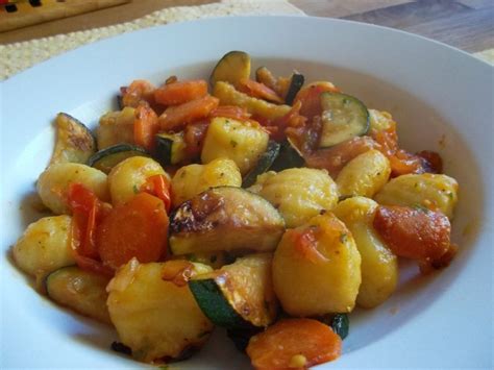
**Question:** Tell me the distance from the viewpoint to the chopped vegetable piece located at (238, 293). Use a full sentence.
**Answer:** The range from the camera to the chopped vegetable piece located at (238, 293) is 269 mm.

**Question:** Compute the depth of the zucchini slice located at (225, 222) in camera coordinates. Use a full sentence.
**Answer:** The zucchini slice located at (225, 222) lies at roughly 286 mm from the camera.

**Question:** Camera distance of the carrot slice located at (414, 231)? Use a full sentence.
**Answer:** The carrot slice located at (414, 231) appears at a camera distance of 293 mm.

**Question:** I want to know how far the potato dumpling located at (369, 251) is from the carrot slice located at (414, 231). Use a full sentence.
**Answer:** The carrot slice located at (414, 231) lies at a distance from the potato dumpling located at (369, 251) of about 17 mm.

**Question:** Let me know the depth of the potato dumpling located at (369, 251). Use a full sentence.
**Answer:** The distance between the lens and the potato dumpling located at (369, 251) is 290 mm.

